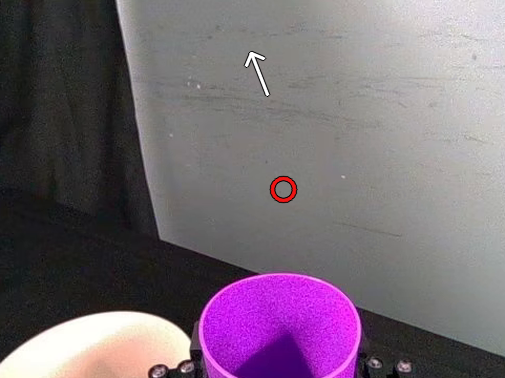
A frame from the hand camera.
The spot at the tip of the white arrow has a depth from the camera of 76.5cm.
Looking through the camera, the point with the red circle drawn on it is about 81.9cm away.
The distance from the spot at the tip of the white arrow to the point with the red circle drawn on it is 26.7cm.
